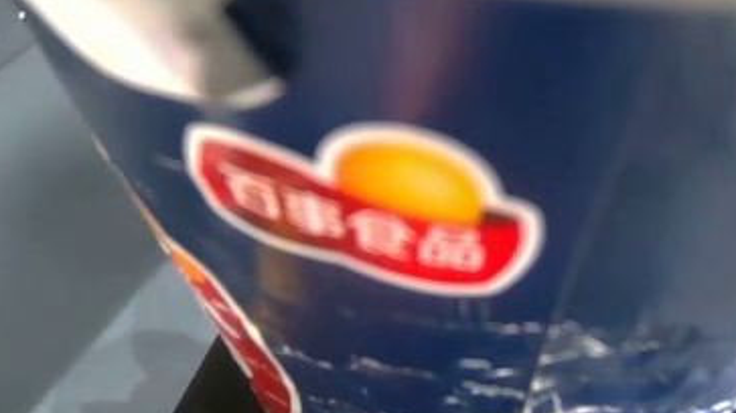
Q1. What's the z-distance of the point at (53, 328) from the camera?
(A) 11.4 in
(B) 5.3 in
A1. A

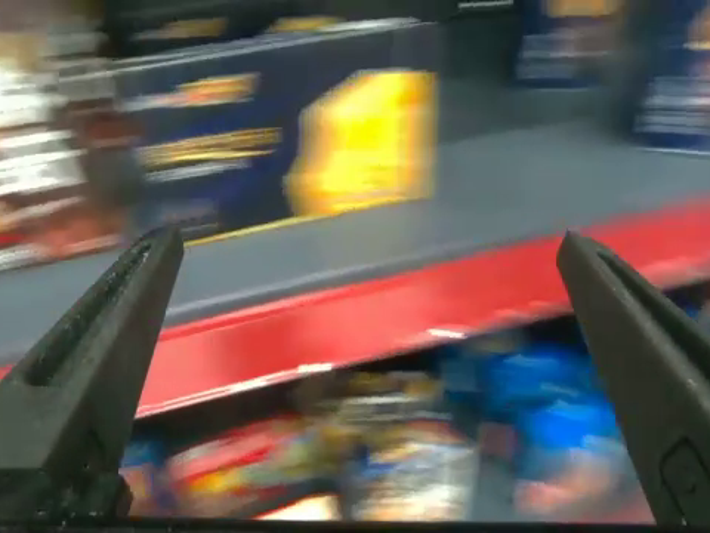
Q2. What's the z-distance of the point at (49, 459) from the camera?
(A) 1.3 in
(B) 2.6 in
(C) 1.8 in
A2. B

